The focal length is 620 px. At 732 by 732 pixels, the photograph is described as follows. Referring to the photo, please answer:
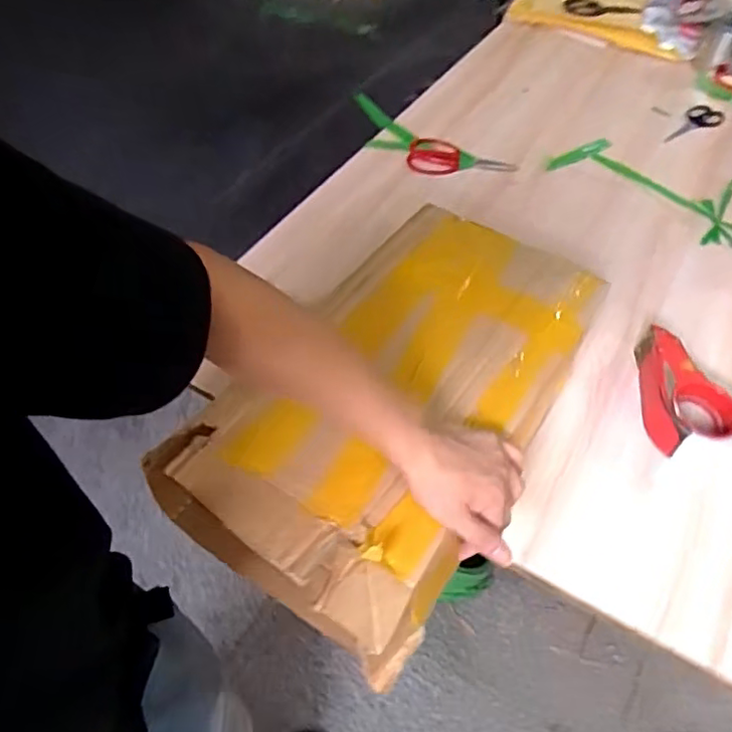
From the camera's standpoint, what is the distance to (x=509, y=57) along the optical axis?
1.300 m

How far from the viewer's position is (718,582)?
62.3cm

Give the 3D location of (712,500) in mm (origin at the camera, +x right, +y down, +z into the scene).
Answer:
(385, 149, 689)

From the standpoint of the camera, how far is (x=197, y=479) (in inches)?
22.65

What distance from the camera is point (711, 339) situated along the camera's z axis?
823mm

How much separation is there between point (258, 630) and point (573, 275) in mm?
1026

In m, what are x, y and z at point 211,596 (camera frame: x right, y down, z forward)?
(-0.348, 0.521, 1.399)

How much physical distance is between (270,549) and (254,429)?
0.122 metres

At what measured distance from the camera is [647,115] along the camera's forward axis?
1156 mm

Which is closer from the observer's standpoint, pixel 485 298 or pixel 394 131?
pixel 485 298

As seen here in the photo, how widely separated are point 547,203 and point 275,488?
2.348 ft

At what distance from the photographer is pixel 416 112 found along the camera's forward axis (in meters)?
1.207

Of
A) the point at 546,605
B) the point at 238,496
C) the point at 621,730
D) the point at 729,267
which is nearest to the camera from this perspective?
the point at 238,496

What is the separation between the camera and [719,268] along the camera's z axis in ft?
3.020

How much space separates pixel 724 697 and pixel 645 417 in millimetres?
860

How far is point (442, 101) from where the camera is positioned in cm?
121.1

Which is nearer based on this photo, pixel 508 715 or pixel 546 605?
pixel 508 715

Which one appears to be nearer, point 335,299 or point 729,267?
point 335,299

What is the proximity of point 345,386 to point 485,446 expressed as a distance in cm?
15.2

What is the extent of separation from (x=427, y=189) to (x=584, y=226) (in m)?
0.266

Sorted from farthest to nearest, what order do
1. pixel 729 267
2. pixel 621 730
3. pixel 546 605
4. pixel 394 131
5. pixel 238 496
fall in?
pixel 546 605 > pixel 621 730 > pixel 394 131 > pixel 729 267 > pixel 238 496

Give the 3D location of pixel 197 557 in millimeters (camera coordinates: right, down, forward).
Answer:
(-396, 451, 1459)

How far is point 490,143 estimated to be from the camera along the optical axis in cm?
124.9
